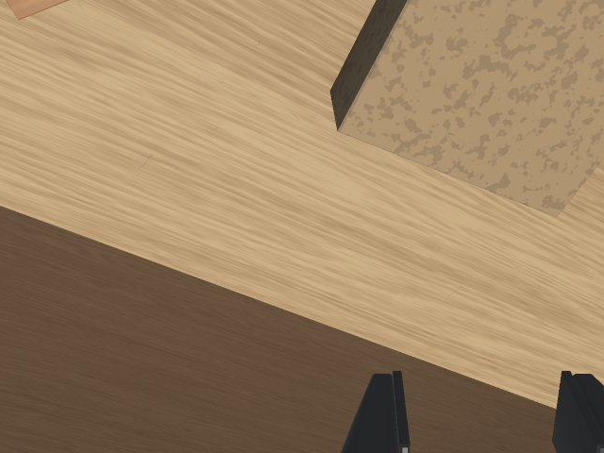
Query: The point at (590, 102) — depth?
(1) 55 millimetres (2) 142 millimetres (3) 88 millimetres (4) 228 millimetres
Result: 4
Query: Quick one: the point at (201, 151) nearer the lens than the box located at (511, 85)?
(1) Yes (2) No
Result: 2
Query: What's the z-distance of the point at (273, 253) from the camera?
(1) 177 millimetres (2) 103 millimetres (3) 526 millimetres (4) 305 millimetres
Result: 4
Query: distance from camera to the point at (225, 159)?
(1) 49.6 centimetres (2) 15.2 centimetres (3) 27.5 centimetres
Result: 3
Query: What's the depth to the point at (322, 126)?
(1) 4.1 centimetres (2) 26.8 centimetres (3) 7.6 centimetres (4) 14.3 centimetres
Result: 2
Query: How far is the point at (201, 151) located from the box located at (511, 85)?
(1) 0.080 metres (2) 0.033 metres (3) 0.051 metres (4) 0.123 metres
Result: 4
